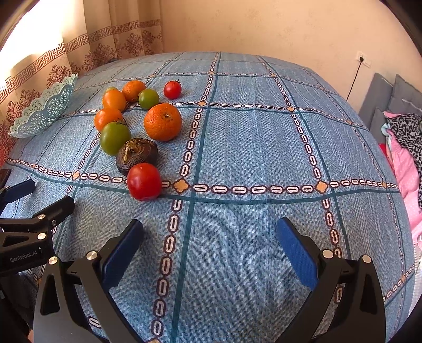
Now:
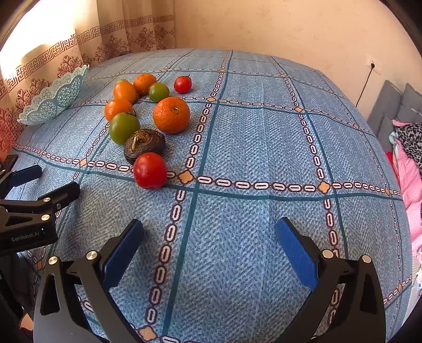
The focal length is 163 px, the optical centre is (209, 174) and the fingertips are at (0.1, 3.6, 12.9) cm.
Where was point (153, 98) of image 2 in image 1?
[143, 105]
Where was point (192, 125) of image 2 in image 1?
[184, 131]
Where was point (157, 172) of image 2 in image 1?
[151, 182]
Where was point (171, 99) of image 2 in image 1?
[162, 105]
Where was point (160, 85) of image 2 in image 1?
[149, 91]
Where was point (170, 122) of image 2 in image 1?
[161, 130]
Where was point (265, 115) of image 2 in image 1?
[258, 117]
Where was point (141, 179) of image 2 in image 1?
[135, 191]
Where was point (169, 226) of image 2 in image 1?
[167, 237]
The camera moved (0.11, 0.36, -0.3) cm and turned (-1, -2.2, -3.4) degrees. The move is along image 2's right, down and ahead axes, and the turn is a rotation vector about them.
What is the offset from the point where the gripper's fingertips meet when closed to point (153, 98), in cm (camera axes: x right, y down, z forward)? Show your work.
Match in image 1: (143, 105)
Lens distortion: too large to triangulate
Depth ≈ 19.9 cm
Right of the camera ≈ -7.8 cm
Down from the camera ≈ -10.5 cm
Offset = (right, down, depth) - fingertips = (-7.8, -10.5, 19.9) - (0.1, 3.6, 12.9) = (-7.9, -14.1, 7.0) cm
If I closed now, would that point be between the fingertips? no
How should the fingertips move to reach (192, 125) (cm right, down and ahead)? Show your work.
Match in image 1: (184, 131)
Lens distortion: small
With the camera's turn undone = (184, 131) rotated by (1, 2.2, 3.4) degrees = (193, 127)
Disparity in y = 127 - 125 = 2 px, too small to triangulate
Depth ≈ 17.6 cm
Right of the camera = (x - centre x) × depth / focal length = (192 - 209) × 17.6 / 163 = -1.8 cm
Down from the camera = (y - centre y) × depth / focal length = (125 - 174) × 17.6 / 163 = -5.3 cm
Offset = (right, down, depth) - fingertips = (-1.8, -5.3, 17.6) - (0.1, 3.6, 12.9) = (-1.9, -8.9, 4.7) cm
If I closed now, would that point be between the fingertips? no
